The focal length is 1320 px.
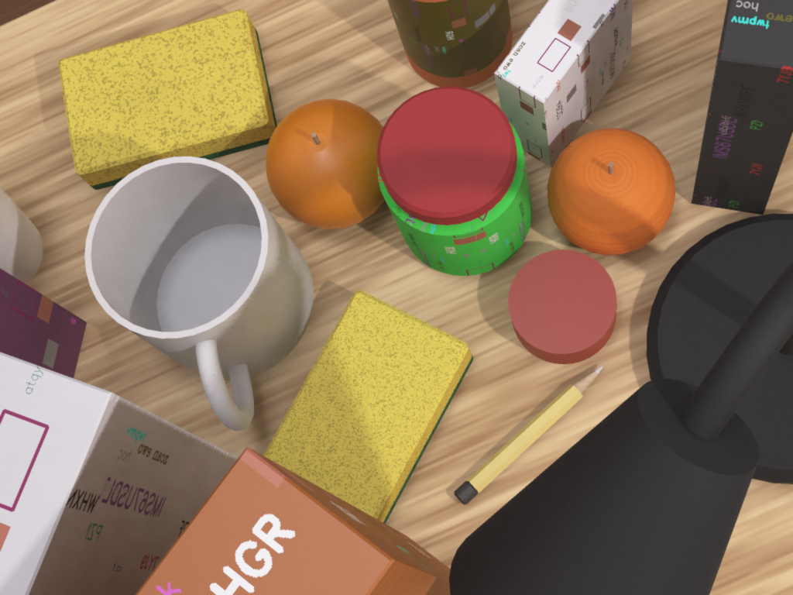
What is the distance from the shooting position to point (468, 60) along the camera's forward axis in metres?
0.68

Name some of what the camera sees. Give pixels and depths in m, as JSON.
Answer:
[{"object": "box", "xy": [563, 70], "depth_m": 0.607}]

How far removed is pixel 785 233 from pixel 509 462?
0.572ft

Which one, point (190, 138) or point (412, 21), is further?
point (190, 138)

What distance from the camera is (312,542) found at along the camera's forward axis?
0.35 metres

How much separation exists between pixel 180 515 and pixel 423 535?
0.592ft

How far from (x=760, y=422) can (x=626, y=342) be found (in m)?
0.08

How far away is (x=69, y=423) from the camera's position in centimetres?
40.6

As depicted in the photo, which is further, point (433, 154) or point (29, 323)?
point (29, 323)

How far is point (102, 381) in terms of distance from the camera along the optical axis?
27.40 inches

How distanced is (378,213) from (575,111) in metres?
0.12

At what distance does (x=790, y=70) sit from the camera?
0.50 m

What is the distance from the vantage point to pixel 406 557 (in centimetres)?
41.6

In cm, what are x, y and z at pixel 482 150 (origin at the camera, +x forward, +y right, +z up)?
(59.5, 3.9, 6.6)

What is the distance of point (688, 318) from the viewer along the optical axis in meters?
0.64

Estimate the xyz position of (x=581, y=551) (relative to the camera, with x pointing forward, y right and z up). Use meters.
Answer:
(0.390, 0.055, -0.075)

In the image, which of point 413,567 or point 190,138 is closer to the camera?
point 413,567

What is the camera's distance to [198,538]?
356 mm
